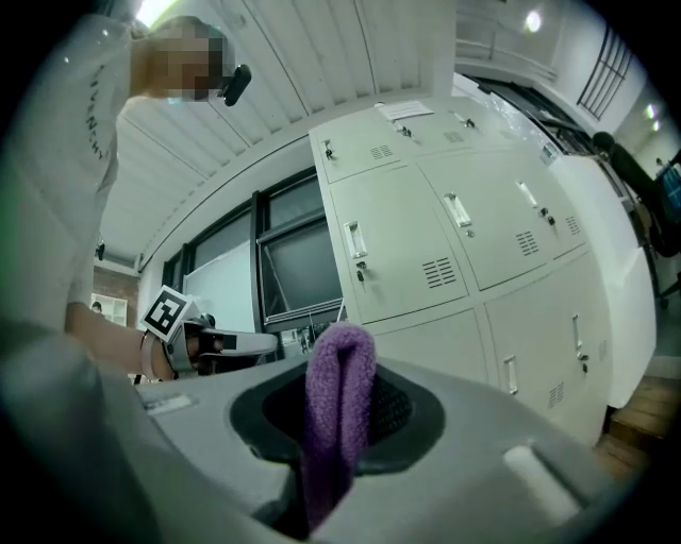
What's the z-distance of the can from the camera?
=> not found
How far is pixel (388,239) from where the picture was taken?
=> 0.401 metres
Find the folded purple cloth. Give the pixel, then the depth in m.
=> (341,403), 0.067 metres
